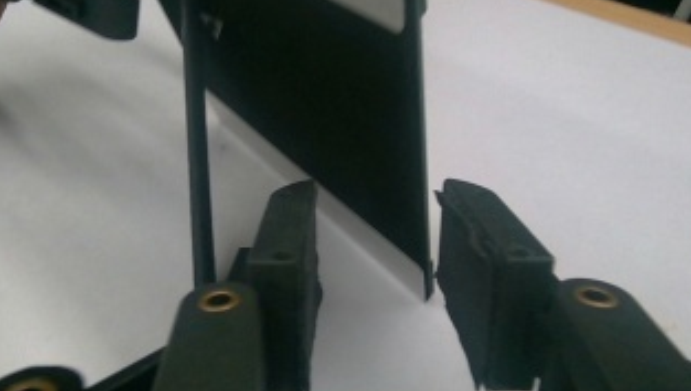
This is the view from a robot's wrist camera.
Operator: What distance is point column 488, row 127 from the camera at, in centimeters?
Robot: 27.7
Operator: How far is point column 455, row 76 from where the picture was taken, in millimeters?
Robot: 313
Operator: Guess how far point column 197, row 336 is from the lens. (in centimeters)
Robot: 6.1
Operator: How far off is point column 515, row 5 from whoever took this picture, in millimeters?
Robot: 392
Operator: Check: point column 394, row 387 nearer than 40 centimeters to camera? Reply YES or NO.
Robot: YES
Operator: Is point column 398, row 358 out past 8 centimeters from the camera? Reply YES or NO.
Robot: YES
